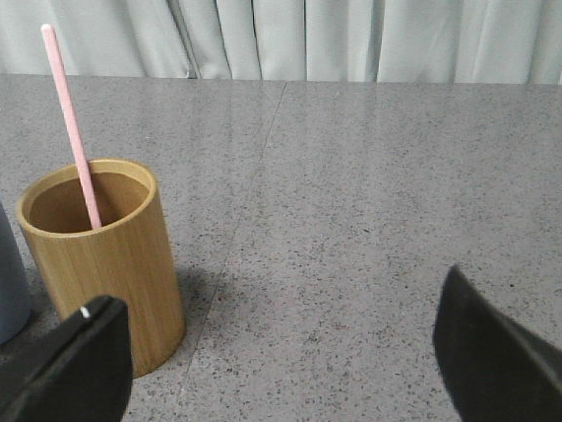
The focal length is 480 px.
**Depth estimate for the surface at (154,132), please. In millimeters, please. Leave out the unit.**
633

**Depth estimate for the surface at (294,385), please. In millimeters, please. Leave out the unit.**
333

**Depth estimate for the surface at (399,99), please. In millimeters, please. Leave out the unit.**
689

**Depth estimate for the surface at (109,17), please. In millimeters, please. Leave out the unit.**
736

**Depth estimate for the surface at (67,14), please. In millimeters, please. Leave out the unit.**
743

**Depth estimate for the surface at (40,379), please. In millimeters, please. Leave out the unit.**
79

